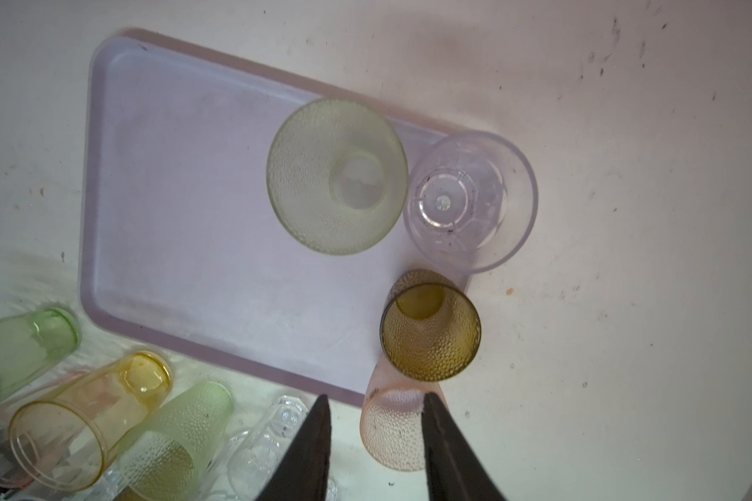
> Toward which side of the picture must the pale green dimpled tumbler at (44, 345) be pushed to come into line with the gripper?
right
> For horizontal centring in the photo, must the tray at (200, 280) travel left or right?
right
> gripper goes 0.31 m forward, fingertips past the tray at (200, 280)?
yes
